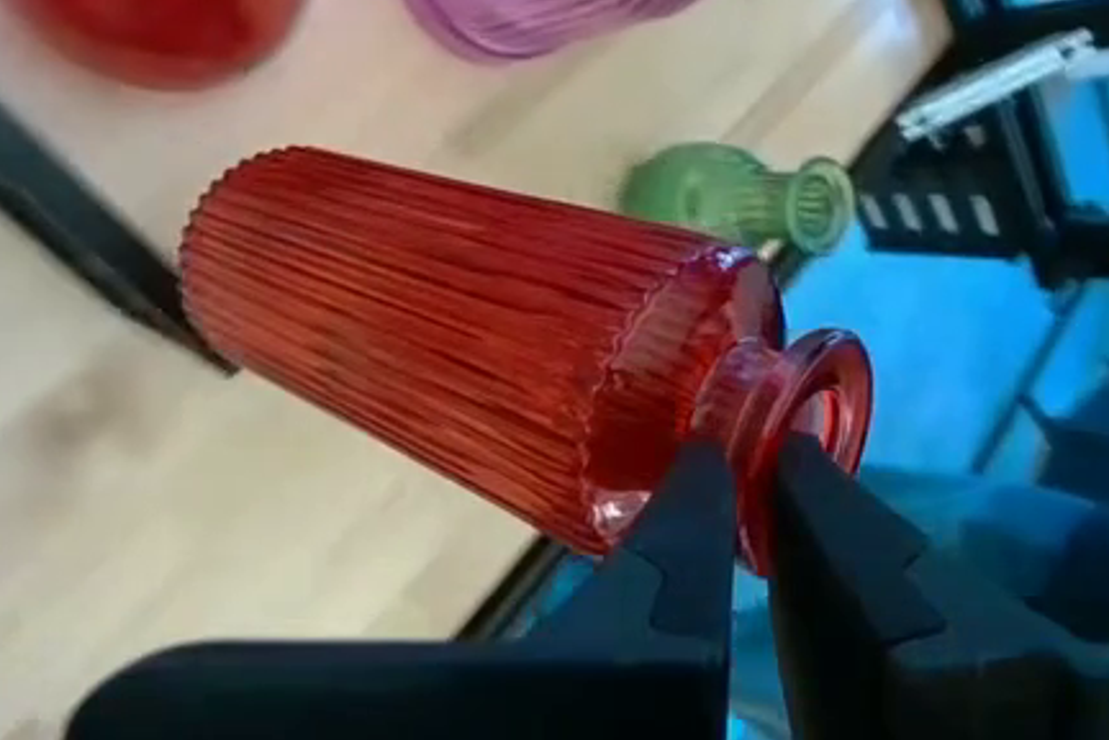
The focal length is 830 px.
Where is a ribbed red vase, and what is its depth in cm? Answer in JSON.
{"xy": [537, 335], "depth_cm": 13.1}
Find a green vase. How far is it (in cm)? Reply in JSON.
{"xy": [702, 188], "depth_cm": 46.1}
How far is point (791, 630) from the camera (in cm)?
8.2
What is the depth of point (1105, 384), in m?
2.957
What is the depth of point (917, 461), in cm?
222.3
